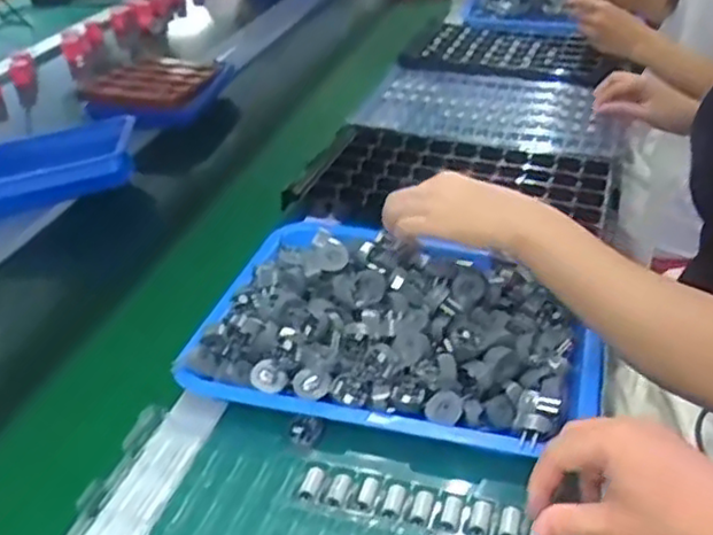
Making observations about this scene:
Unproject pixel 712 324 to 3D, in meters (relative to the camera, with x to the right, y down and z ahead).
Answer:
(0.260, 0.042, 0.547)

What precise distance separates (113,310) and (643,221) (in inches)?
36.66

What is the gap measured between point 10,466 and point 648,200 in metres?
1.139

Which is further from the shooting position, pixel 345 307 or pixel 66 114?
pixel 66 114

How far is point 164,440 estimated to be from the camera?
584 mm

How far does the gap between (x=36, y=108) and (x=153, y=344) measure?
18.93 inches

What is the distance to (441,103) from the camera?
109.5 cm

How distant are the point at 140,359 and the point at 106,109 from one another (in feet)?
1.628

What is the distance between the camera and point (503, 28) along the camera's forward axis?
1.411 meters

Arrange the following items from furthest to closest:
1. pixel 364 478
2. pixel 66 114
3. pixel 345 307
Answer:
pixel 66 114, pixel 345 307, pixel 364 478

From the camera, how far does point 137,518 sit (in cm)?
52.4

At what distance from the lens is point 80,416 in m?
1.398

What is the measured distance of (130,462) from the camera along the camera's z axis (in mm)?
565

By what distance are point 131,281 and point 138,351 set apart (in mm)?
132

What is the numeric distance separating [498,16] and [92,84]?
0.742 metres

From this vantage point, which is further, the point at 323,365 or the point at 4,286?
the point at 4,286

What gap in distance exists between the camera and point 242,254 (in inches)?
59.48

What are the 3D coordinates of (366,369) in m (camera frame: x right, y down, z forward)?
(0.008, 0.079, 0.593)

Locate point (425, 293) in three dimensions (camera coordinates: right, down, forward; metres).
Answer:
(0.060, 0.022, 0.663)

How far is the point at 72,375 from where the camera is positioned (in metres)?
1.390

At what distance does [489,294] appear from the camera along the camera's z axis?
2.197ft

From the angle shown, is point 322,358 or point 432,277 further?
point 432,277

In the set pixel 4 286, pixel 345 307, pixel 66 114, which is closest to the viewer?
pixel 345 307
